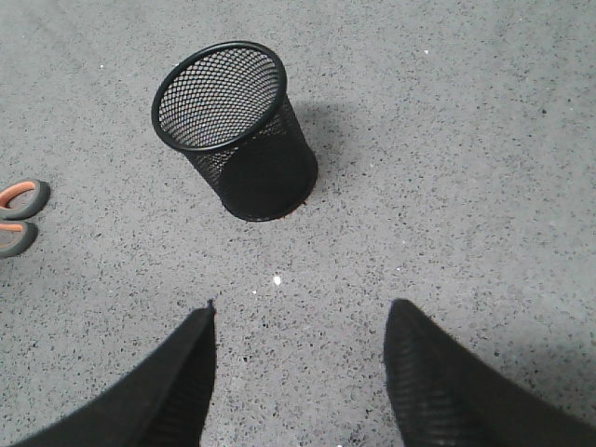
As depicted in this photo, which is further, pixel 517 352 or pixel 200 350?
pixel 517 352

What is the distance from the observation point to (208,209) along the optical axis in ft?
1.186

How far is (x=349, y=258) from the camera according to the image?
309 mm

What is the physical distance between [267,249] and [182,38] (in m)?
0.279

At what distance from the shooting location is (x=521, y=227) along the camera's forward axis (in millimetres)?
288

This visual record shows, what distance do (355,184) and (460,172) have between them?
0.073 m

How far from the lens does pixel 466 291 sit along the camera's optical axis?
27.8 cm

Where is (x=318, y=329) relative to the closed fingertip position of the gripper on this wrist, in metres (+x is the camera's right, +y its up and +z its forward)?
(0.010, -0.042, 0.173)

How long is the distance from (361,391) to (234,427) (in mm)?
80

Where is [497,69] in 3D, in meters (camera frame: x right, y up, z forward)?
(0.151, 0.111, 0.353)

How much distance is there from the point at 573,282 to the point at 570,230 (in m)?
0.034

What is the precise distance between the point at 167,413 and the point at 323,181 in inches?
11.00

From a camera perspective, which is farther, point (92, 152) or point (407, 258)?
point (92, 152)

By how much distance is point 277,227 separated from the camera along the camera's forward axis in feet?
1.104

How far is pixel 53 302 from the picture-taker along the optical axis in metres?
0.356

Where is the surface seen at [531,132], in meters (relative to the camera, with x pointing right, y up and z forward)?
(0.159, 0.056, 0.318)

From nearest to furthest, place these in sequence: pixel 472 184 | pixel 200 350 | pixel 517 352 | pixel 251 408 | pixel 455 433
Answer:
pixel 455 433 → pixel 200 350 → pixel 517 352 → pixel 251 408 → pixel 472 184

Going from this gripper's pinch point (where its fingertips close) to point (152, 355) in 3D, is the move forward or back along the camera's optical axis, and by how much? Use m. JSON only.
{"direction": "back", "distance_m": 0.028}

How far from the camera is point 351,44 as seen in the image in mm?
411

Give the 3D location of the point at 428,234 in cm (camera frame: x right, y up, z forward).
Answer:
(8.4, -1.3, 30.2)

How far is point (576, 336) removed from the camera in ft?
0.823

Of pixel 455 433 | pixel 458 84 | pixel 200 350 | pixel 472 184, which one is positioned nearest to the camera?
pixel 455 433

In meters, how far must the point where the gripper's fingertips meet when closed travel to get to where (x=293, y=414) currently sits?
0.175

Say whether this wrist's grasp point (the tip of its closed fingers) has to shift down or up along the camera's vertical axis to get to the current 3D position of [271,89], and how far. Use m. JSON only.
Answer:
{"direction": "up", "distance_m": 0.117}

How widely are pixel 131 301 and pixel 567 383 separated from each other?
0.283 metres

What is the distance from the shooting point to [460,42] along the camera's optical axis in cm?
37.7

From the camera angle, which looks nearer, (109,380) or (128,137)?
(109,380)
